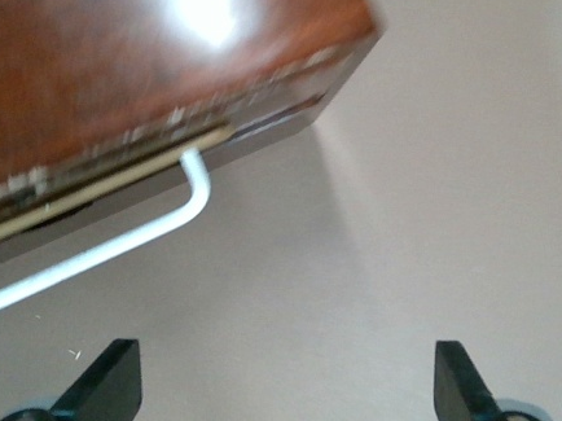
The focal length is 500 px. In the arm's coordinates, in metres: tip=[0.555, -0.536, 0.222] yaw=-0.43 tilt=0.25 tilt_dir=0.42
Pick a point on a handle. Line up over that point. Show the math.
Handle: pixel (36, 283)
Where the gripper would land: (258, 286)
Gap right in the picture ≈ -0.115 m
Gap up in the picture ≈ 0.020 m
Picture right, in the arm's axes = (cos(yaw), sin(yaw)) = (cos(-0.43), sin(-0.43)) = (0.909, -0.417)
Picture up, in the arm's axes = (-sin(yaw), cos(yaw)) = (0.417, 0.909)
Move = gap right × picture right + gap up × picture up = -0.115 × (0.909, -0.417) + 0.020 × (0.417, 0.909) = (-0.096, 0.066) m
New position = tip + move = (0.555, -0.536) + (-0.096, 0.066) = (0.459, -0.470) m
Distance to move = √((-0.096)² + 0.066²) = 0.116 m
Already lined up (within 0.02 m)? 0.116 ≥ 0.02, so no
